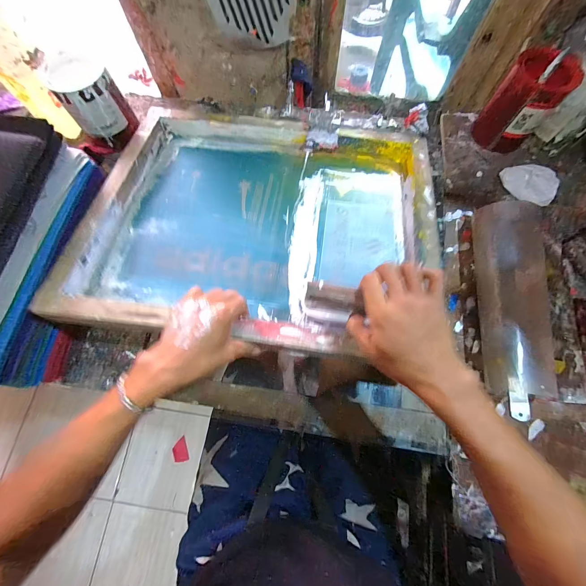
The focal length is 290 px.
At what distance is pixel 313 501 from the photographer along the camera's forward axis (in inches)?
17.19

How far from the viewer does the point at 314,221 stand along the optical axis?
50.9cm

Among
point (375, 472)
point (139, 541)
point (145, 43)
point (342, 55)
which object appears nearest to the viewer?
point (375, 472)

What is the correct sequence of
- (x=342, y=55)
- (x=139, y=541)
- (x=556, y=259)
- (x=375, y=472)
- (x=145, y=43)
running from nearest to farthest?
(x=375, y=472), (x=556, y=259), (x=145, y=43), (x=139, y=541), (x=342, y=55)

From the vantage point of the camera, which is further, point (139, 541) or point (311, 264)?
point (139, 541)

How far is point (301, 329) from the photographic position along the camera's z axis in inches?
14.84

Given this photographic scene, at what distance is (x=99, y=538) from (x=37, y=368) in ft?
2.66

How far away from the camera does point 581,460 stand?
42.6cm

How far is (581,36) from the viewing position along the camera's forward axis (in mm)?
465

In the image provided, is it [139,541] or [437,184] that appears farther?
[139,541]

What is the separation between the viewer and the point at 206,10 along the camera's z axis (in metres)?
0.52

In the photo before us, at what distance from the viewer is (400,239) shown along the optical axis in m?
0.49

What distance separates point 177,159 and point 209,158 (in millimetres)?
64

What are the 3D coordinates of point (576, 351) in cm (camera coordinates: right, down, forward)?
(46.5, 9.5, 46.7)

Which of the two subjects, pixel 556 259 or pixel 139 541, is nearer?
pixel 556 259

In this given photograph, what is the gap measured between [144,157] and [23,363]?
39.7cm

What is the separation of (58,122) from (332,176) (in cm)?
56.5

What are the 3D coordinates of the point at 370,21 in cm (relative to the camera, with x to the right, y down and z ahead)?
(34.7, -121.9, 127.9)

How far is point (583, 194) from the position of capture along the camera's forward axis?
1.791 ft

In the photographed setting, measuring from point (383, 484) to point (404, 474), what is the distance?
36 mm

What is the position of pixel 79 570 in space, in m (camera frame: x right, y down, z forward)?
(-0.622, 0.811, 0.833)

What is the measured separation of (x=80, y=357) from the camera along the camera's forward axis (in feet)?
1.56

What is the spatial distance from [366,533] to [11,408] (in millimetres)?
1201
